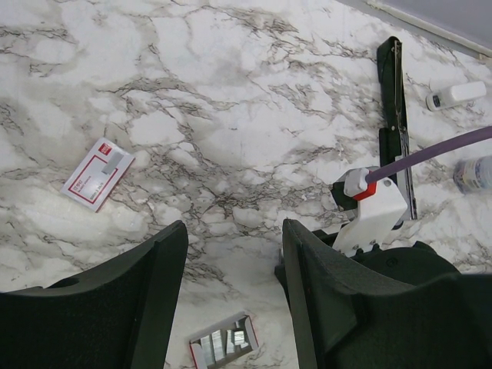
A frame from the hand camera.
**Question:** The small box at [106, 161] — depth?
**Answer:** I'd estimate 30.5 cm.

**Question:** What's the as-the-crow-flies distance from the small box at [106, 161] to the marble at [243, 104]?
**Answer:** Somewhere around 17.5 cm.

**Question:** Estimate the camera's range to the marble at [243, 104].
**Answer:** The depth is 37.8 cm.

